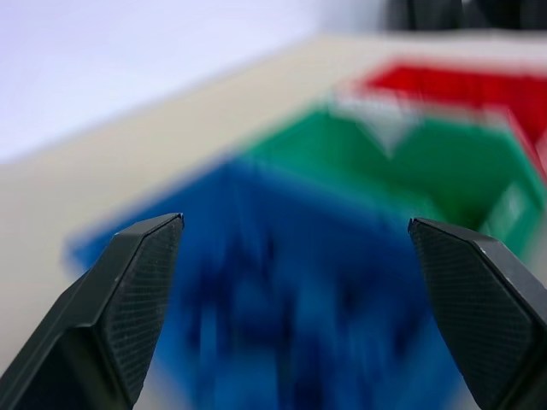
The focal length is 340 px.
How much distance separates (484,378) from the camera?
68 millimetres

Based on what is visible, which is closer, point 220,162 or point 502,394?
point 502,394

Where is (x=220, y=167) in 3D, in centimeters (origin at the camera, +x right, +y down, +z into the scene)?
(-3.3, -2.4, 21.4)

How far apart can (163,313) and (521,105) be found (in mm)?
345

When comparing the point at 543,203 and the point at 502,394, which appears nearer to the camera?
the point at 502,394

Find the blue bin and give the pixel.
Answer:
(283, 283)

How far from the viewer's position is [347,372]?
0.166 m

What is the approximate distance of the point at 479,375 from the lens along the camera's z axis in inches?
2.73

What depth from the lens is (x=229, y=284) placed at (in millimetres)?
227

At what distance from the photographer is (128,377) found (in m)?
0.065

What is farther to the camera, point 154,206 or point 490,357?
point 154,206

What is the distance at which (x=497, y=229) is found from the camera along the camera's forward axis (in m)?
0.190

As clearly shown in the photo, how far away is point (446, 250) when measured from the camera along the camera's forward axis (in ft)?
0.268

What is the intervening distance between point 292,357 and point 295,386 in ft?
0.051

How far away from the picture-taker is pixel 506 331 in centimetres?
6.2

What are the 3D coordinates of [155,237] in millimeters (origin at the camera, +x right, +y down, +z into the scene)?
(-28, 7, 80)

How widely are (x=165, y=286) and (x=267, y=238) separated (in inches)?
5.80
